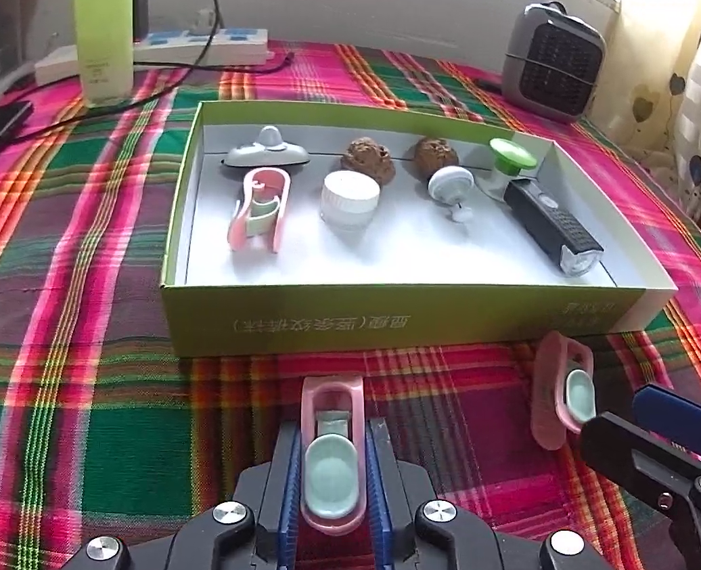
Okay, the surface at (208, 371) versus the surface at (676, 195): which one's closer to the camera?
the surface at (208, 371)
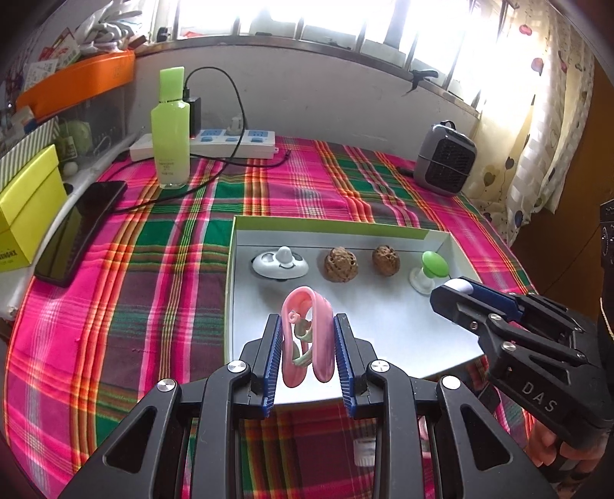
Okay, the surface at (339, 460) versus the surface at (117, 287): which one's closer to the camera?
the surface at (339, 460)
